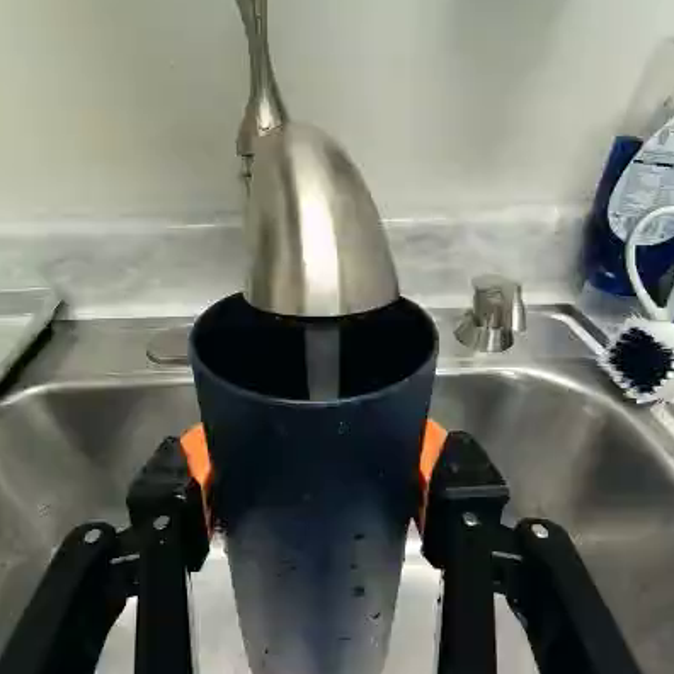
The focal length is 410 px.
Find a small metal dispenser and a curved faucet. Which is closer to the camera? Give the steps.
Small metal dispenser: pixel (492, 310), depth ≈ 36.0 cm
Curved faucet: pixel (317, 225), depth ≈ 12.5 cm
Depths: 12.5 < 36.0
Answer: curved faucet
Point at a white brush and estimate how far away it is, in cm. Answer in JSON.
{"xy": [649, 363], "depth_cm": 30.5}
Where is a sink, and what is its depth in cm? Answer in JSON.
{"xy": [567, 462], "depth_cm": 35.0}
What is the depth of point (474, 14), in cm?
33.6
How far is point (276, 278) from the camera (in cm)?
12.4
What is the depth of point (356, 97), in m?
0.37
